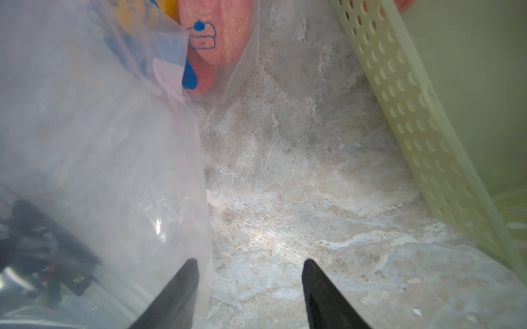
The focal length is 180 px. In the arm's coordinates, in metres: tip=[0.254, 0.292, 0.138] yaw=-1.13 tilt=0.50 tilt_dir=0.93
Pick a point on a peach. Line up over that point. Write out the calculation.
Peach: at (216, 21)
Going straight down, the gripper lands at: (280, 208)
Offset right in the image ≈ -0.044 m
Offset up in the image ≈ 0.158 m
Image right, in the arm's axes = (cos(yaw), sin(yaw)) = (cos(-1.13), sin(-1.13)) = (0.427, -0.904)
Image up, in the arm's axes = (-sin(yaw), cos(yaw)) = (0.904, 0.427)
Move = offset right × image right + offset up × image up = -0.044 × (0.427, -0.904) + 0.158 × (0.904, 0.427) = (0.124, 0.107) m
Target = tip + move = (0.254, 0.292) + (0.124, 0.107) = (0.378, 0.399) m
Length of the move = √(0.124² + 0.107²) = 0.164 m
Lined up to begin with (within 0.02 m)? 0.164 ≥ 0.02, so no
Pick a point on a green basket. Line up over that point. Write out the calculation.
Green basket: at (443, 57)
Going straight down, the gripper lands at: (280, 208)
Offset right in the image ≈ 0.152 m
Offset up in the image ≈ 0.143 m
Image right, in the arm's axes = (cos(yaw), sin(yaw)) = (cos(-1.13), sin(-1.13)) = (0.427, -0.904)
Image up, in the arm's axes = (-sin(yaw), cos(yaw)) = (0.904, 0.427)
Move = offset right × image right + offset up × image up = 0.152 × (0.427, -0.904) + 0.143 × (0.904, 0.427) = (0.194, -0.076) m
Target = tip + move = (0.254, 0.292) + (0.194, -0.076) = (0.448, 0.216) m
Length of the move = √(0.194² + (-0.076)²) = 0.208 m
Lined up to begin with (within 0.02 m)? 0.208 ≥ 0.02, so no
